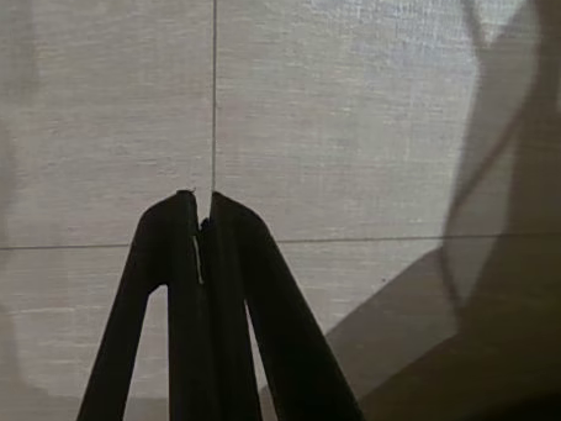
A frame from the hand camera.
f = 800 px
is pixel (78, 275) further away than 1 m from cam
No.

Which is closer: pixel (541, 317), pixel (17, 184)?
Pixel (17, 184).

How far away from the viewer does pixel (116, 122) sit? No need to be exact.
Approx. 0.43 m.

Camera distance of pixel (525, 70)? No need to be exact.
Approx. 0.45 m.

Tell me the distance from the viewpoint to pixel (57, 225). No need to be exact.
Approx. 0.44 m.

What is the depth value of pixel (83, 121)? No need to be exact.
Approx. 0.42 m.

